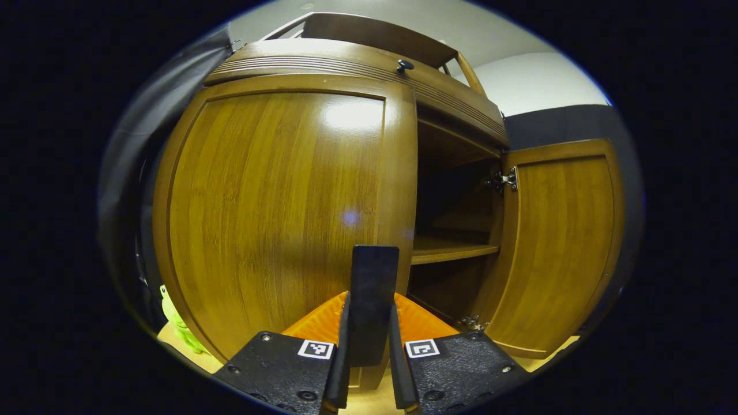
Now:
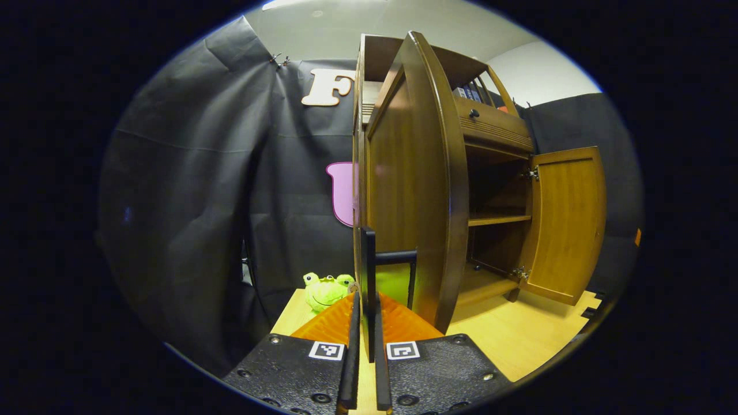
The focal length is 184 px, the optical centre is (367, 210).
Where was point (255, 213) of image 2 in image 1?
[146, 204]
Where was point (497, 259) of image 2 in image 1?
[439, 301]
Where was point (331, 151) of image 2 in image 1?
hidden
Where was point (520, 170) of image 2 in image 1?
[486, 176]
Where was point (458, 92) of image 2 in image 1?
hidden
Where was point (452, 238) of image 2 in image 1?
moved
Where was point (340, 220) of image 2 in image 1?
hidden
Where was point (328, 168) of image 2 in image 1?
hidden
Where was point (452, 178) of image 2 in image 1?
moved
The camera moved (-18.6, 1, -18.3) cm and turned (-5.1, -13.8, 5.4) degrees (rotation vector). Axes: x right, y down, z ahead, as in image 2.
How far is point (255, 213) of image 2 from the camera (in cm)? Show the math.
Same point in image 1: (146, 204)
Lens distortion: too large to triangulate
Estimated depth ≈ 52.2 cm
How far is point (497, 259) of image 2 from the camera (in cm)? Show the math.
Same point in image 1: (439, 301)
Lens distortion: too large to triangulate
Estimated depth ≈ 56.9 cm
